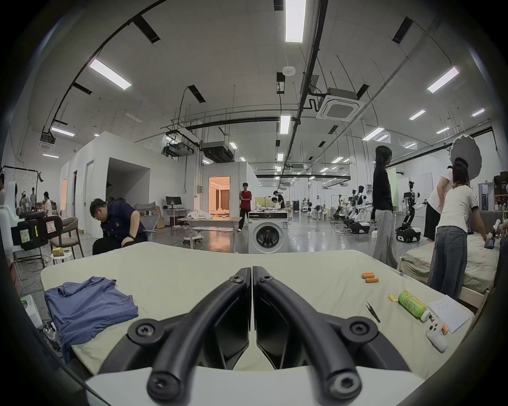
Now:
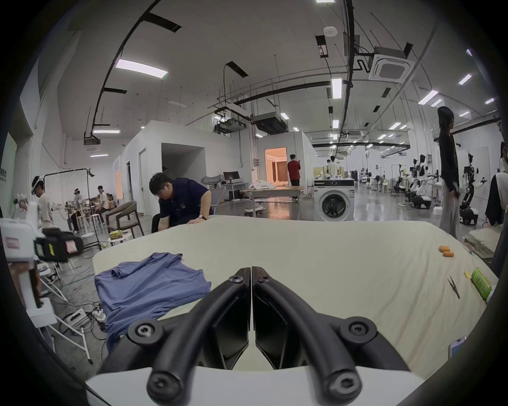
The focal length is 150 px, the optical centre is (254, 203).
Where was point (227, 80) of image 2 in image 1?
[184, 103]
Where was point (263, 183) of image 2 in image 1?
[200, 212]
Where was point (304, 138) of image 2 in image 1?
[248, 168]
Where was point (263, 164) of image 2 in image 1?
[206, 191]
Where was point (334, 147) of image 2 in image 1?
[278, 178]
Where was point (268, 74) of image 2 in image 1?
[224, 103]
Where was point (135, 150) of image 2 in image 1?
[83, 159]
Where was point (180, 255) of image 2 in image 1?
[114, 281]
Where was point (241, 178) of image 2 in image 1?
[183, 204]
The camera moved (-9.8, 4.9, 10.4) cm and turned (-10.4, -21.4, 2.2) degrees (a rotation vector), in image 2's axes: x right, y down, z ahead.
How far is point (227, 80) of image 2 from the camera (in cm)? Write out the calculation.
Match in image 1: (184, 103)
Lens distortion: too large to triangulate
Depth by eye: about 498.7 cm
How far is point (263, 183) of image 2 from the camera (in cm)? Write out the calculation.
Match in image 1: (200, 212)
Lens distortion: small
Without the rotation = (200, 212) rotated by (10.4, 21.4, -2.2) degrees = (258, 186)
Shift in x = 258 - 263 = -5 px, too small to triangulate
Depth by eye: about 246.5 cm
